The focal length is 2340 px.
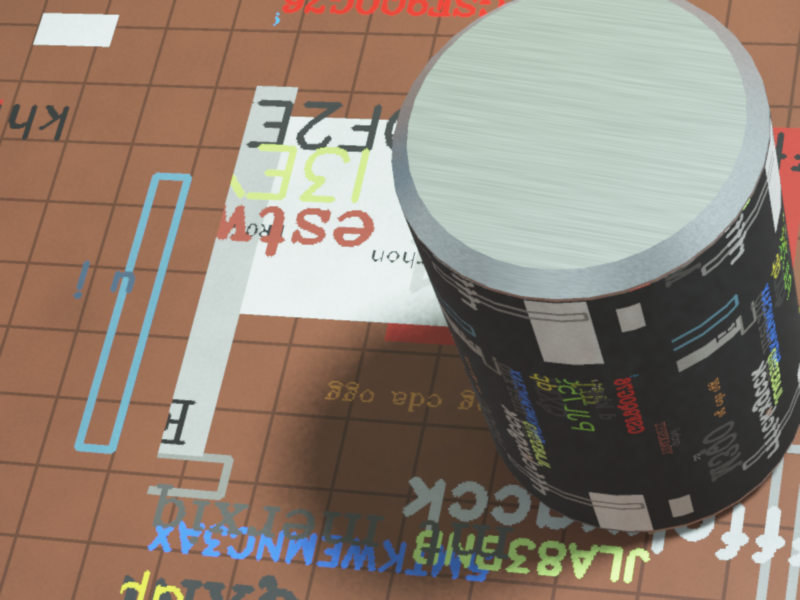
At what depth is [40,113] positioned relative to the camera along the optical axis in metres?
0.626

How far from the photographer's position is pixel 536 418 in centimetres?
48.4

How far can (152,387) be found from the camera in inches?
22.56

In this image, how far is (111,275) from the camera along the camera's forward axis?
1.945ft

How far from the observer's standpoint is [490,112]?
17.95 inches

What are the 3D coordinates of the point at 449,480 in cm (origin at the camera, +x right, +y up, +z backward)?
(1.1, -4.2, -54.2)

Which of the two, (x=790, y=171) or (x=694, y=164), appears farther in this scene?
(x=790, y=171)

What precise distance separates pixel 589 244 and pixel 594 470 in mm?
77

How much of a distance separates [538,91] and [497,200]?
2.6cm

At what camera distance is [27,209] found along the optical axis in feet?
2.001

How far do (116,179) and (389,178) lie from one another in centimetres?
7.3

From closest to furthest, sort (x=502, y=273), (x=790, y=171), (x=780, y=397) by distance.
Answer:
(x=502, y=273) → (x=780, y=397) → (x=790, y=171)

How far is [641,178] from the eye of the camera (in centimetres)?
44.0

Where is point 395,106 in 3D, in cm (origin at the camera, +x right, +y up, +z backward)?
(-0.1, 5.0, -60.1)

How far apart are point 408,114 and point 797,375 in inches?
4.39

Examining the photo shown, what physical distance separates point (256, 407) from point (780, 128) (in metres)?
0.145

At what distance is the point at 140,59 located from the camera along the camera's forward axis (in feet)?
2.059

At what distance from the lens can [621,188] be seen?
44.0 cm

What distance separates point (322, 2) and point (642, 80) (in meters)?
0.188

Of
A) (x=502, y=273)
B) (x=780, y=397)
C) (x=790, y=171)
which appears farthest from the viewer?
(x=790, y=171)

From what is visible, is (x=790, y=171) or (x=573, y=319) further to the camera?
(x=790, y=171)

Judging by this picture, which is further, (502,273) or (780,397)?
(780,397)

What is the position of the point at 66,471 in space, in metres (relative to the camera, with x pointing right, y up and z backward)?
(-0.081, -0.041, -0.566)
